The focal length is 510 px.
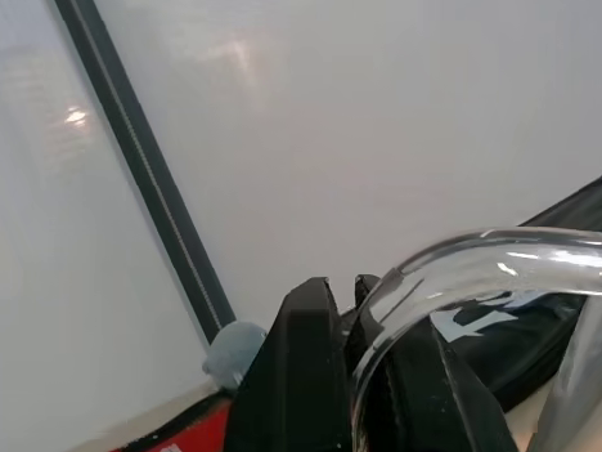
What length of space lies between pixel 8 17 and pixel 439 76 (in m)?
0.642

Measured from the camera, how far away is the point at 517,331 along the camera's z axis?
34.9 cm

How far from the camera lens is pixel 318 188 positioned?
80.3 cm

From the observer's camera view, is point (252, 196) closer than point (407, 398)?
No

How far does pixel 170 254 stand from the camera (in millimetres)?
769

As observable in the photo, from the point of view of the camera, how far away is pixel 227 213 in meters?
0.775

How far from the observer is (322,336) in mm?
68

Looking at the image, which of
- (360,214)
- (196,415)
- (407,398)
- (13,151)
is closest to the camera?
(407,398)

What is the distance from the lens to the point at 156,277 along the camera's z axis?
0.764 meters

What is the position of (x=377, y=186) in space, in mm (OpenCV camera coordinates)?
(122, -64, 824)

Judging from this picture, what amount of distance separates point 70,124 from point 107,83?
8.0 centimetres

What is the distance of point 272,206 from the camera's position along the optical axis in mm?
789

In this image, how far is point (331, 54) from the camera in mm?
790

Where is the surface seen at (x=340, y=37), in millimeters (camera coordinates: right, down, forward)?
(60, -286, 790)

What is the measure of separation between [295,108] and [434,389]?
752 millimetres

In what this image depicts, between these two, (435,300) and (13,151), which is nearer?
(435,300)

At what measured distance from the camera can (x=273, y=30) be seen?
0.771 meters

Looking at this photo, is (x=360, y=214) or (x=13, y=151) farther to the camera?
(x=360, y=214)

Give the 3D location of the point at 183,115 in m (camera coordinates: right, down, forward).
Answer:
(-0.173, -0.163, 0.755)

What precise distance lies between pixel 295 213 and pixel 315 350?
73.2cm

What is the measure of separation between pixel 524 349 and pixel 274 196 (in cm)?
50.8

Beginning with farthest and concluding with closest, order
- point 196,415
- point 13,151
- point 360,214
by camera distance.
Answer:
point 360,214
point 13,151
point 196,415
